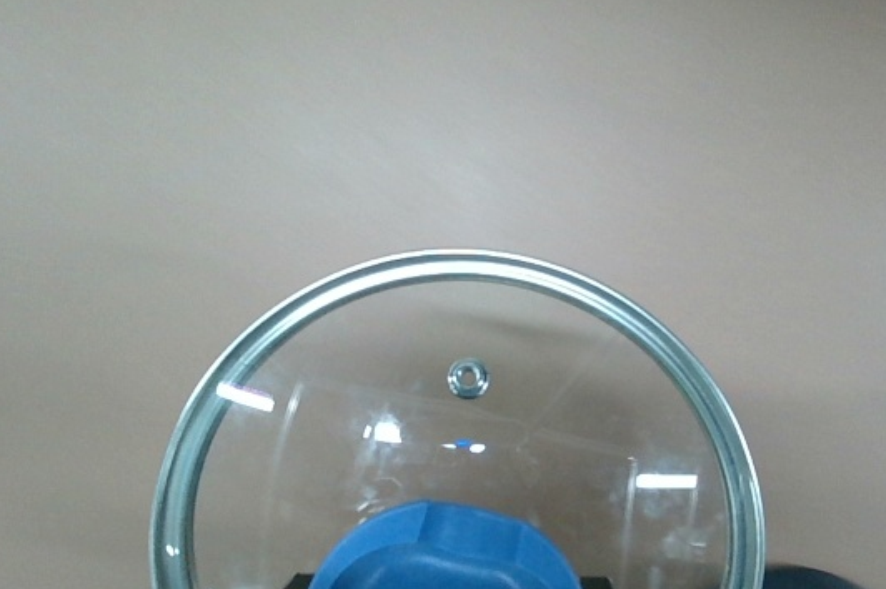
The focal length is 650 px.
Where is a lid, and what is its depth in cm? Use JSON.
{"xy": [495, 381], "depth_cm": 34.2}
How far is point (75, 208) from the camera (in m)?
0.36
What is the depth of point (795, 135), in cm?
35.2
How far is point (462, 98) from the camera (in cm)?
35.0
